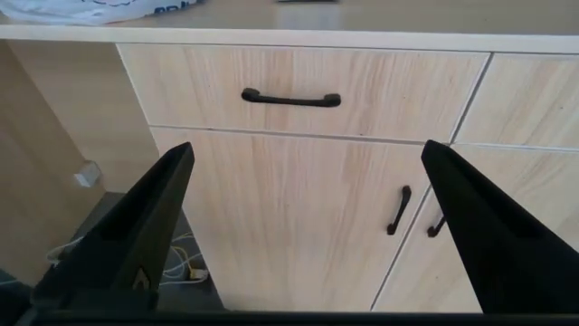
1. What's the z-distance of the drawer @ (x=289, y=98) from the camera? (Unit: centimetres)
39.6 cm.
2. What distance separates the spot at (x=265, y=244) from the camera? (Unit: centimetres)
68.5 cm.
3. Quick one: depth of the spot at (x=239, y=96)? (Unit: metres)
0.403 m.
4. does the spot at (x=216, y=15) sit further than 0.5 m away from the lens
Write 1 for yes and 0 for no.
0
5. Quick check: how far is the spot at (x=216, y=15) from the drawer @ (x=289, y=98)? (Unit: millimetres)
139 mm.
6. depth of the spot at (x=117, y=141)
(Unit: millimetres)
1129 mm.
